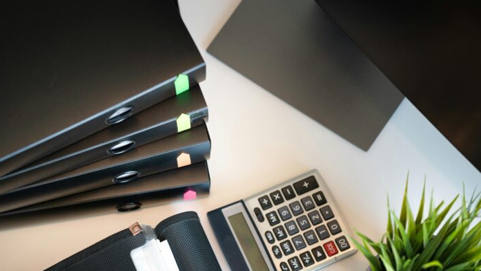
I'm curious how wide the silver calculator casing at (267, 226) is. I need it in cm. ~9.8cm
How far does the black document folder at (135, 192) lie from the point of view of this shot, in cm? ~82.3cm
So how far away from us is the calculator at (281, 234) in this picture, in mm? ~848mm
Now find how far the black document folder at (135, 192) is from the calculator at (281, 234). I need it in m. ~0.171m
